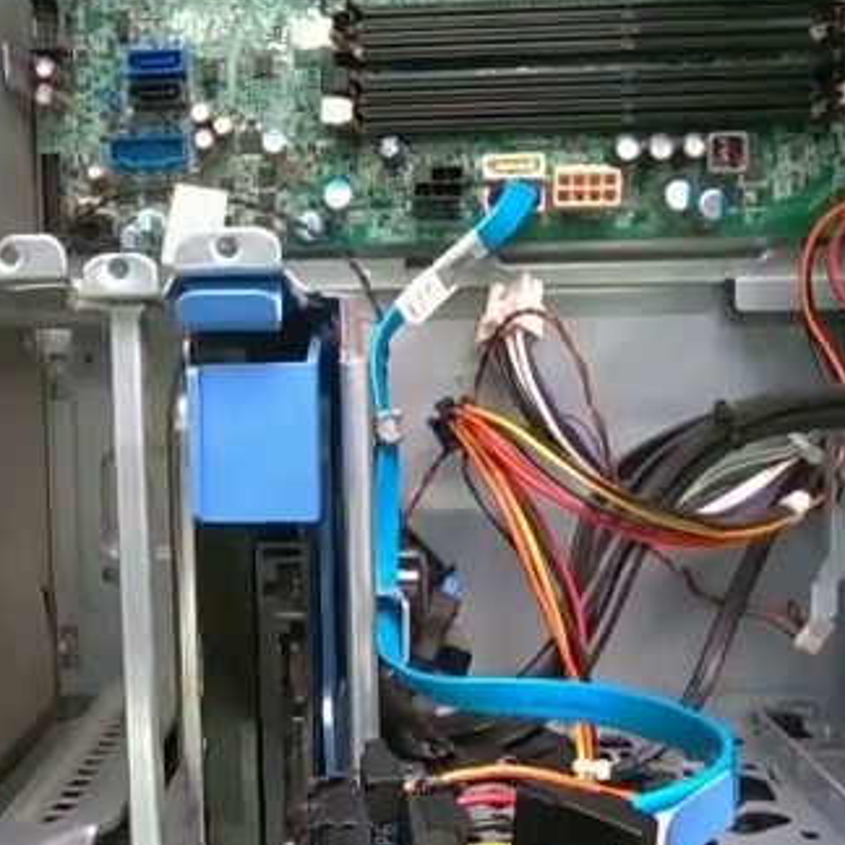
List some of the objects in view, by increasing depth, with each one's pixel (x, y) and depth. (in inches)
- black RAM slot: [755, 76], 11.5 in
- black RAM slot: [541, 19], 11.6 in
- black RAM slot: [494, 45], 11.6 in

